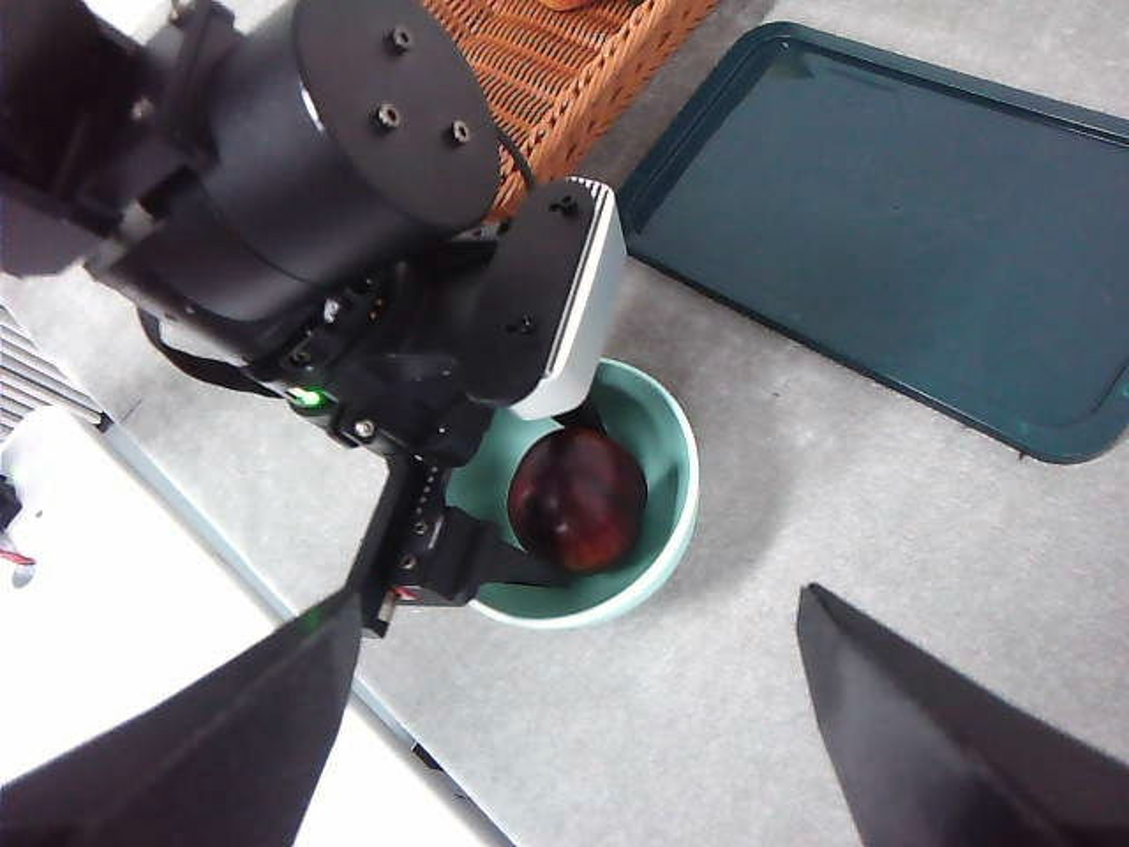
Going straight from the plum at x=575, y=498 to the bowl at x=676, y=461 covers 4.6 cm.
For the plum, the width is 5.7 cm.
